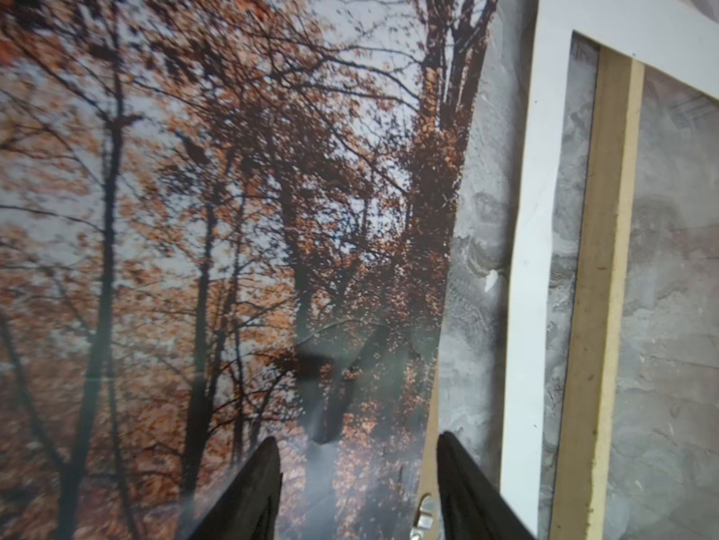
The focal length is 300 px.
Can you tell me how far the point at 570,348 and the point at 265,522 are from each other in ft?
0.635

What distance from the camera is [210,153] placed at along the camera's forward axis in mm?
110

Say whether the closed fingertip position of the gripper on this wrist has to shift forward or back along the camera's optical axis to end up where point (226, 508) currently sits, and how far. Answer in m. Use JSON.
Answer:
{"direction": "back", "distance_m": 0.027}

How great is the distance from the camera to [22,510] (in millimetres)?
88

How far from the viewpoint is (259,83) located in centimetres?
11.8

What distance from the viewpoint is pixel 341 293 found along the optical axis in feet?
0.420

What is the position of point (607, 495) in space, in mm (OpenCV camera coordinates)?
(170, 144, 203)

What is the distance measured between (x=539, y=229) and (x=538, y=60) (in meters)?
0.096

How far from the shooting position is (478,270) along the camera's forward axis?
0.163 meters

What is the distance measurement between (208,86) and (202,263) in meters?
0.060

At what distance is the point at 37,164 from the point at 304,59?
9.6cm

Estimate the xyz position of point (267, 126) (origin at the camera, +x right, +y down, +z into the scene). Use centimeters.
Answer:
(-3.6, -5.2, 11.8)

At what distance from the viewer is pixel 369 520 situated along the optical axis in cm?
13.1

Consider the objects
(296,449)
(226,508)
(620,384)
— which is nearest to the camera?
(226,508)

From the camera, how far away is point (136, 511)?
0.323 feet

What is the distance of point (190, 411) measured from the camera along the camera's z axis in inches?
4.14

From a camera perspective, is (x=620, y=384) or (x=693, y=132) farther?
(x=693, y=132)

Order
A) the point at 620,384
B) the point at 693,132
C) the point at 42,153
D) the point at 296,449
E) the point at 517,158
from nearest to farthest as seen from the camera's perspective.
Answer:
the point at 42,153 < the point at 296,449 < the point at 517,158 < the point at 620,384 < the point at 693,132

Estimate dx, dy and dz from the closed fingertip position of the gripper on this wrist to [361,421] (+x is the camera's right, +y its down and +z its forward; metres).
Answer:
(0.002, 0.008, 0.037)

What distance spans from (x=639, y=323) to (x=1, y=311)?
0.339 metres

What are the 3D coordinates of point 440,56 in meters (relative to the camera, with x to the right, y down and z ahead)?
(0.039, -0.095, 0.147)

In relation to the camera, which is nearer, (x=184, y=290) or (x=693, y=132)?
(x=184, y=290)

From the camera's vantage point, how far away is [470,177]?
0.163 m

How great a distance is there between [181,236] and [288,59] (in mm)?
77

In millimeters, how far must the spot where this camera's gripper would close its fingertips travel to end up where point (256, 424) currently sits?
43

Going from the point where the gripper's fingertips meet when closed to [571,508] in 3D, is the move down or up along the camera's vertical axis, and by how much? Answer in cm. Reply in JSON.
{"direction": "down", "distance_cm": 7.6}

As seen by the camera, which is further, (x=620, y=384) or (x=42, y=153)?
(x=620, y=384)
